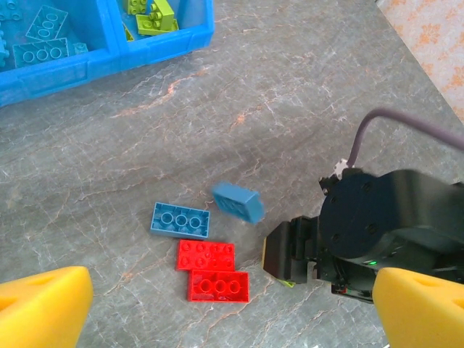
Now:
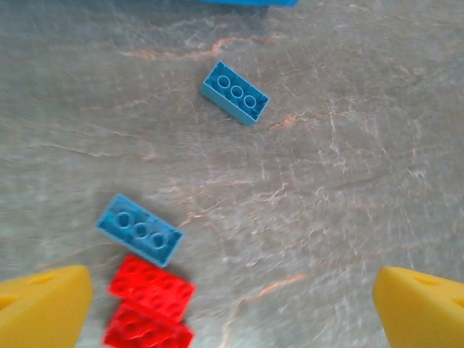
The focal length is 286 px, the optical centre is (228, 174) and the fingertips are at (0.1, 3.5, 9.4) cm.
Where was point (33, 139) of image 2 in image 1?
[79, 194]
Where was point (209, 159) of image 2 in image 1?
[201, 162]
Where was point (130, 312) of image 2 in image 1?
[199, 276]
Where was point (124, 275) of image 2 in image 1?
[183, 254]
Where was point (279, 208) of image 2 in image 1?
[262, 176]
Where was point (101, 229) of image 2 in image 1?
[155, 229]
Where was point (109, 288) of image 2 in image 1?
[177, 268]
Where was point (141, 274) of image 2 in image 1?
[194, 248]
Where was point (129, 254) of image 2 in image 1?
[180, 239]
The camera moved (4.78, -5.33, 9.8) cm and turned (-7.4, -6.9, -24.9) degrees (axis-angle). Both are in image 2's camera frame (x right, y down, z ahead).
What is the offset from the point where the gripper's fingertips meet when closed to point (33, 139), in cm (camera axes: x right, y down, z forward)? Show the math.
Same point in image 1: (79, 194)
Lens distortion: small
Without the rotation = (79, 194) rotated by (7.4, 6.9, 24.9) degrees = (131, 103)
Parallax in x = 131 - 33 = 98 px
Pixels from centre = 131 - 228 = -97 px
Depth = (focal length × move right - pixels from centre × move ahead) / parallax = (286 × 4.78 - (-97) × 9.8) / 98 = (1367.08 - (-950.6)) / 98 = 2317.68 / 98 = 23.6 cm
Right of the camera = (x - centre x) × depth / focal length = (33 - 228) × 23.6 / 286 = -16.1 cm
Down from the camera = (y - centre y) × depth / focal length = (139 - 174) × 23.6 / 286 = -2.9 cm
From the fingertips = (right, down, depth) - fingertips = (-16.1, -2.9, 23.6) - (0.1, 3.5, 9.4) = (-16.2, -6.4, 14.2) cm
Between the fingers? no
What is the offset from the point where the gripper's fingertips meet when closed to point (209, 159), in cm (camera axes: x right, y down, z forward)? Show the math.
Same point in image 1: (201, 162)
Lens distortion: small
Without the rotation = (201, 162) rotated by (7.4, 6.9, 24.9) degrees = (250, 123)
Parallax in x = 250 - 209 = 41 px
Pixels from centre = 250 - 228 = 22 px
Depth = (focal length × move right - pixels from centre × move ahead) / parallax = (286 × 4.78 - 22 × 9.8) / 41 = (1367.08 - 215.6) / 41 = 1151.48 / 41 = 28.1 cm
Right of the camera = (x - centre x) × depth / focal length = (209 - 228) × 28.1 / 286 = -1.9 cm
Down from the camera = (y - centre y) × depth / focal length = (159 - 174) × 28.1 / 286 = -1.5 cm
From the fingertips = (right, down, depth) - fingertips = (-1.9, -1.5, 28.1) - (0.1, 3.5, 9.4) = (-2.0, -5.0, 18.7) cm
Between the fingers? no
